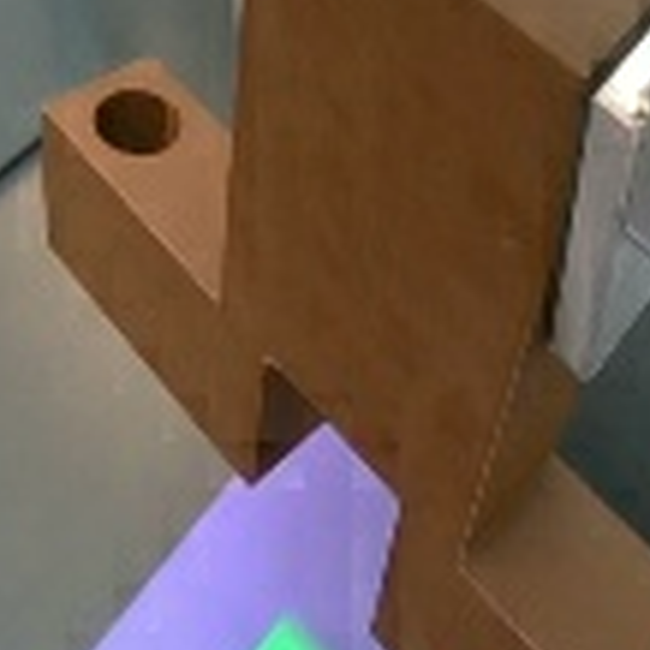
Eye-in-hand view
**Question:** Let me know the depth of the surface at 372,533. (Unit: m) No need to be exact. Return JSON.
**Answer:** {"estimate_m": 0.41}

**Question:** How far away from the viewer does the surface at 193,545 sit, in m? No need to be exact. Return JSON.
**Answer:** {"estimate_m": 0.40}

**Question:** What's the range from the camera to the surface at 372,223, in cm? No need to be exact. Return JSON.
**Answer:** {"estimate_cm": 15}

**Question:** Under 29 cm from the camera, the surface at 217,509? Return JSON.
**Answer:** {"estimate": false}

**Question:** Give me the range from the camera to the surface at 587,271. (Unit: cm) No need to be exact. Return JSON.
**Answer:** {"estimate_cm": 12}

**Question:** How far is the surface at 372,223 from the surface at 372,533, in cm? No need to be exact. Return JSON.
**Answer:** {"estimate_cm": 27}

